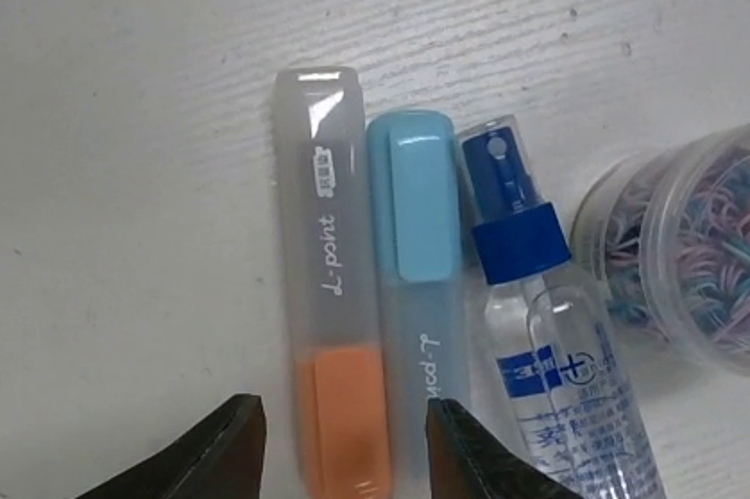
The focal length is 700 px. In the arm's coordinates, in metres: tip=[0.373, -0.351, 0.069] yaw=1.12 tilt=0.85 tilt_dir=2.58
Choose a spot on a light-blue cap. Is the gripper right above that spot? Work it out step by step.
Light-blue cap: pixel (425, 208)
Where the gripper would land: (332, 389)
Gap right in the picture ≈ 0.024 m
Gap up in the picture ≈ 0.047 m
Picture right, in the arm's axes = (cos(yaw), sin(yaw)) = (cos(1.12), sin(1.12)) = (0.436, 0.900)
Picture up, in the arm's axes = (-sin(yaw), cos(yaw)) = (-0.900, 0.436)
Move = gap right × picture right + gap up × picture up = 0.024 × (0.436, 0.900) + 0.047 × (-0.900, 0.436) = (-0.032, 0.042) m
Target = tip + move = (0.373, -0.351) + (-0.032, 0.042) = (0.341, -0.309) m
Distance to move = √((-0.032)² + 0.042²) = 0.053 m
Lined up (within 0.02 m)? 0.053 ≥ 0.02, so no
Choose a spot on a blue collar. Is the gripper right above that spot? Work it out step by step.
Blue collar: pixel (521, 245)
Where the gripper would land: (332, 389)
Gap right in the picture ≈ 0.048 m
Gap up in the picture ≈ 0.037 m
Picture right, in the arm's axes = (cos(yaw), sin(yaw)) = (cos(1.12), sin(1.12)) = (0.436, 0.900)
Picture up, in the arm's axes = (-sin(yaw), cos(yaw)) = (-0.900, 0.436)
Move = gap right × picture right + gap up × picture up = 0.048 × (0.436, 0.900) + 0.037 × (-0.900, 0.436) = (-0.012, 0.059) m
Target = tip + move = (0.373, -0.351) + (-0.012, 0.059) = (0.361, -0.292) m
Distance to move = √((-0.012)² + 0.059²) = 0.060 m
Lined up (within 0.02 m)? 0.060 ≥ 0.02, so no
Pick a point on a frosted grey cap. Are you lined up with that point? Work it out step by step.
Frosted grey cap: pixel (332, 279)
Where the gripper would land: (332, 389)
Gap right in the picture ≈ 0.000 m
Gap up in the picture ≈ 0.029 m
Picture right, in the arm's axes = (cos(yaw), sin(yaw)) = (cos(1.12), sin(1.12)) = (0.436, 0.900)
Picture up, in the arm's axes = (-sin(yaw), cos(yaw)) = (-0.900, 0.436)
Move = gap right × picture right + gap up × picture up = 0.000 × (0.436, 0.900) + 0.029 × (-0.900, 0.436) = (-0.026, 0.013) m
Target = tip + move = (0.373, -0.351) + (-0.026, 0.013) = (0.347, -0.338) m
Distance to move = √((-0.026)² + 0.013²) = 0.029 m
Lined up (within 0.02 m)? 0.029 ≥ 0.02, so no
